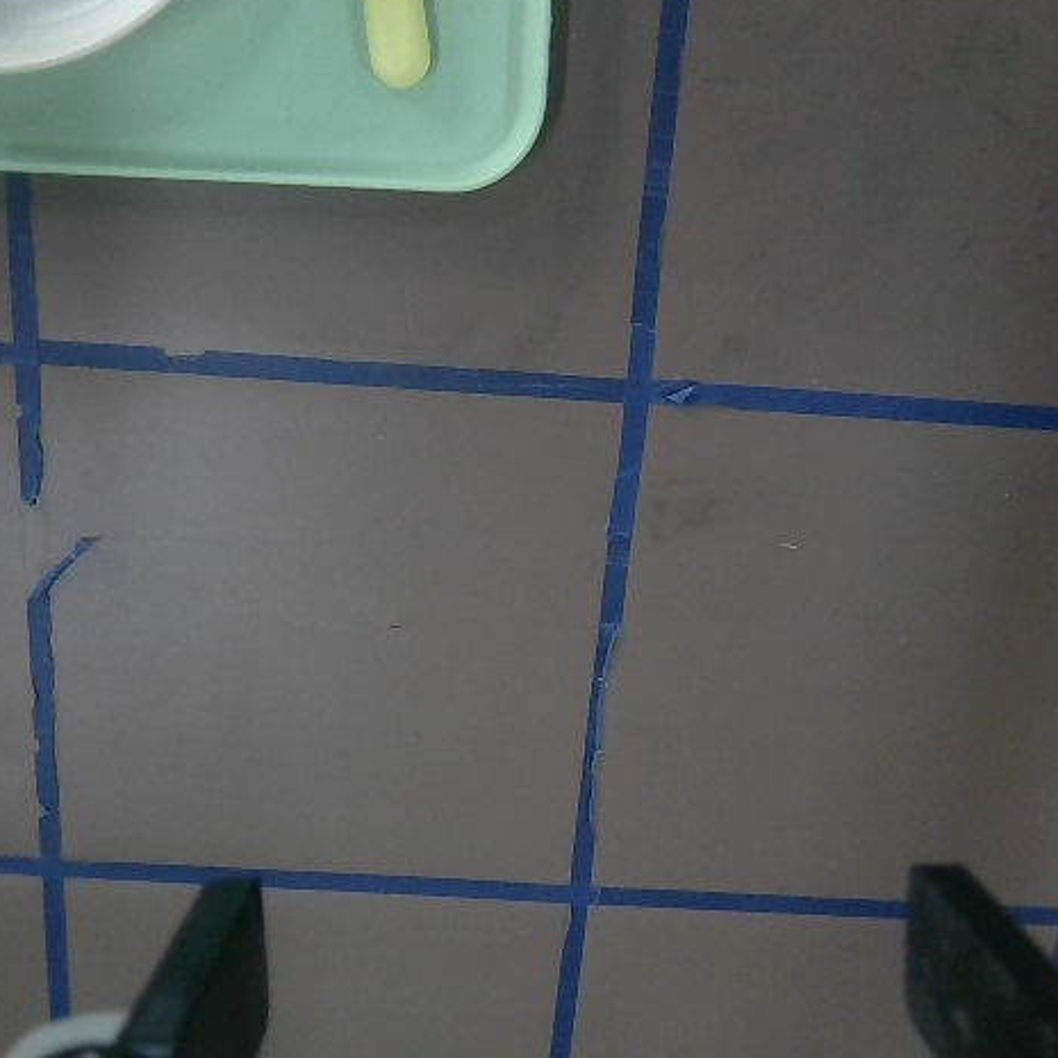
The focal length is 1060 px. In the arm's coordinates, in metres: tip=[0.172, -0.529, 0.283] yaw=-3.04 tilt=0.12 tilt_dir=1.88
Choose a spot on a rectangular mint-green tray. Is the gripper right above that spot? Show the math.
Rectangular mint-green tray: at (246, 85)
Spot straight below the gripper: (517, 507)
Offset right in the picture ~ -0.096 m
Offset up in the picture ~ 0.165 m
Picture right, in the arm's axes = (cos(yaw), sin(yaw)) = (cos(-3.04), sin(-3.04)) = (-0.995, -0.101)
Picture up, in the arm's axes = (-sin(yaw), cos(yaw)) = (0.101, -0.995)
Move = offset right * picture right + offset up * picture up = -0.096 * (-0.995, -0.101) + 0.165 * (0.101, -0.995) = (0.112, -0.154) m
New position = tip + move = (0.172, -0.529) + (0.112, -0.154) = (0.284, -0.683) m
Distance to move = sqrt(0.112**2 + (-0.154)**2) = 0.190 m
Lined up (within 0.02 m)? 0.190 >= 0.02, so no
